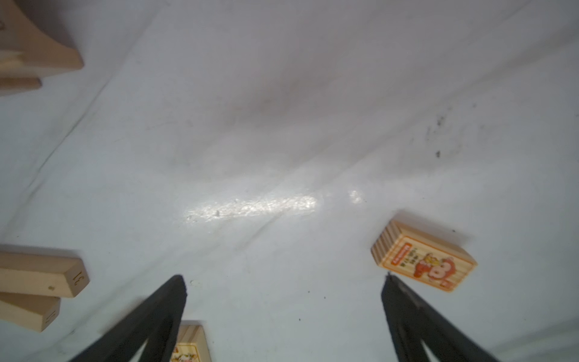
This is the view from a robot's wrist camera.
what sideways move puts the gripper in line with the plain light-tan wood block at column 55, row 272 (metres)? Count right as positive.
-0.171

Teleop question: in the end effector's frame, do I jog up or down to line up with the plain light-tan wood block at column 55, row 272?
down

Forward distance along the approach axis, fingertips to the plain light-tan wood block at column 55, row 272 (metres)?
0.045

